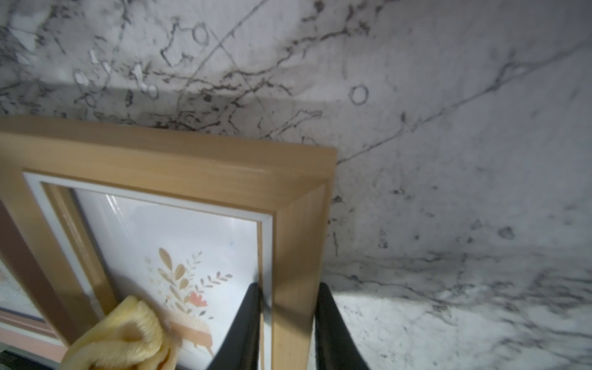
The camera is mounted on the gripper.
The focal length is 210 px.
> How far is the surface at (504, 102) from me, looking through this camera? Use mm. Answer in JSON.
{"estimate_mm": 57}
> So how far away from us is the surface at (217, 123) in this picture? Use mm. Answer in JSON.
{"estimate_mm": 77}
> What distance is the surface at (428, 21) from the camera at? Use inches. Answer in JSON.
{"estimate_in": 2.1}
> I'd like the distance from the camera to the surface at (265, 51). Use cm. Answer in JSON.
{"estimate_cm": 6.5}
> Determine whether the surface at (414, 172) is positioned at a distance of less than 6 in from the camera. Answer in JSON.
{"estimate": true}
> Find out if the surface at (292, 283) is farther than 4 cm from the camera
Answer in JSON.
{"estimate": true}
